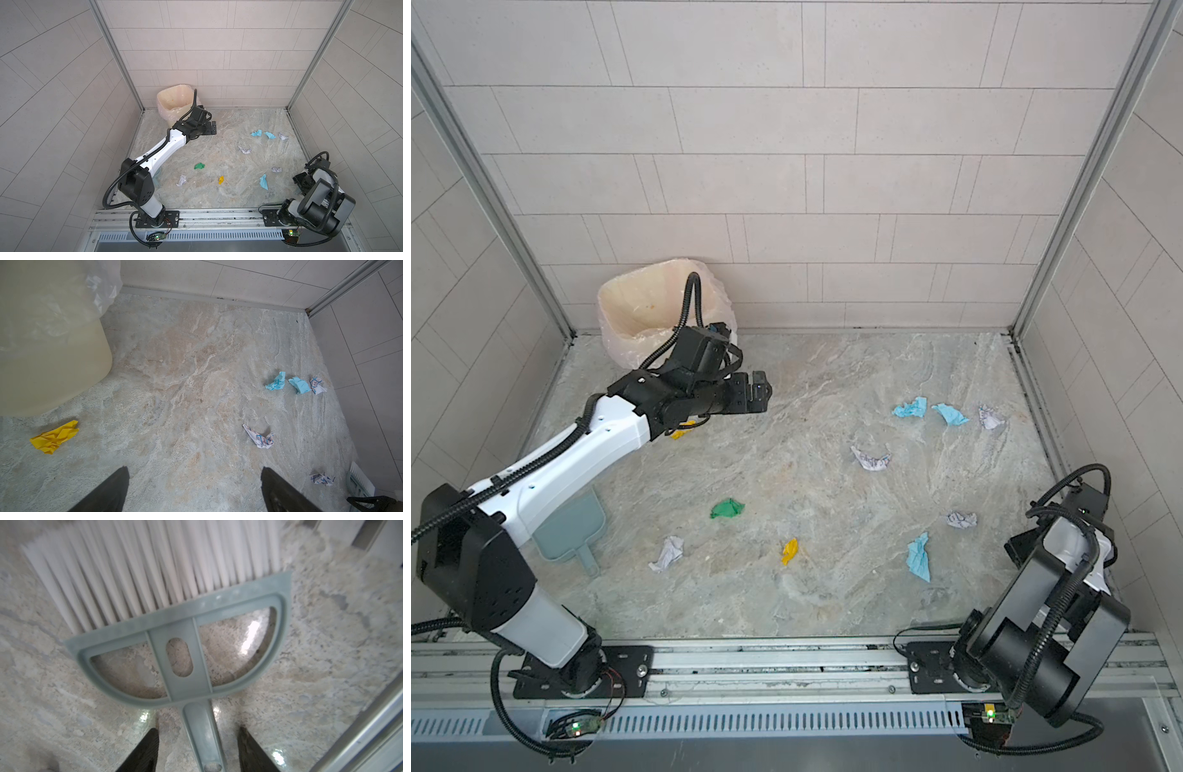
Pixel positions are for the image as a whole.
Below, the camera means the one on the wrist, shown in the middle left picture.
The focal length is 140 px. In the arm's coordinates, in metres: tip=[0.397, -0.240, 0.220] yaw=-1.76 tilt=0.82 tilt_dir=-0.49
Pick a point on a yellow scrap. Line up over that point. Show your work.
Yellow scrap: pixel (54, 436)
Going straight down, the gripper lands at: (161, 452)
Offset right in the picture ≈ -0.174 m
Offset up in the picture ≈ 0.029 m
Picture right, in the arm's axes = (cos(yaw), sin(yaw)) = (cos(-1.76), sin(-1.76)) = (-0.188, -0.982)
Picture up, in the arm's axes = (-sin(yaw), cos(yaw)) = (0.982, -0.188)
Move = offset right × picture right + offset up × picture up = -0.174 × (-0.188, -0.982) + 0.029 × (0.982, -0.188) = (0.061, 0.165) m
Goal = tip + move = (0.397, -0.240) + (0.061, 0.165) = (0.458, -0.075) m
Length of the move = √(0.061² + 0.165²) = 0.176 m
Lined up before the move (within 0.02 m)? 0.176 ≥ 0.02, so no
